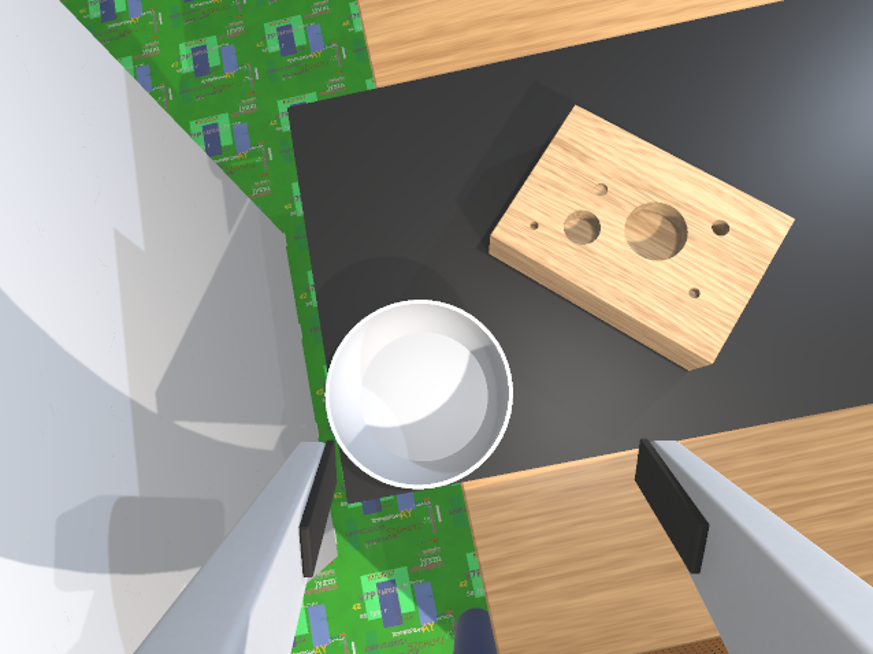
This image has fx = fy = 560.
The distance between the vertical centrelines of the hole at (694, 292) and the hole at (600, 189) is 106 millimeters.
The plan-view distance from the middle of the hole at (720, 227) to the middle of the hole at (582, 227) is 103 millimeters.
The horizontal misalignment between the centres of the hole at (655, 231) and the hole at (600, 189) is 53 millimeters.
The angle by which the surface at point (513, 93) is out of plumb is 90 degrees.
